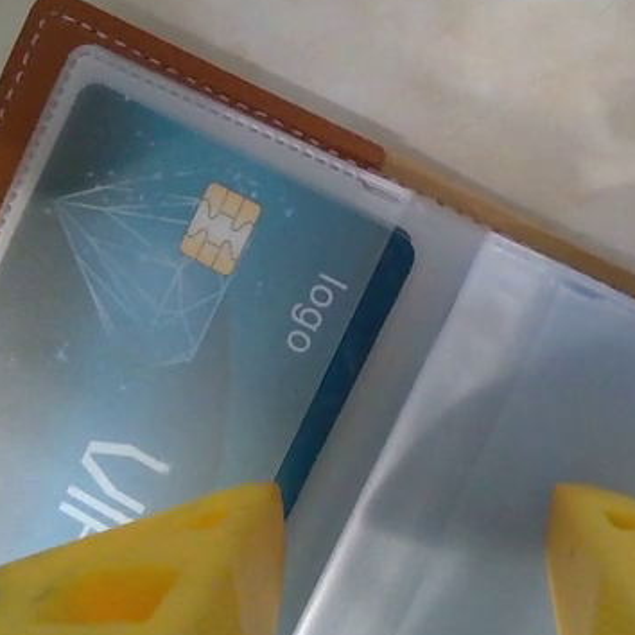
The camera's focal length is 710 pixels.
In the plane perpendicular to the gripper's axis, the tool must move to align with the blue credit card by 3.4cm to the left and 2.0cm up.
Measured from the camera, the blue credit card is 10.0cm away.
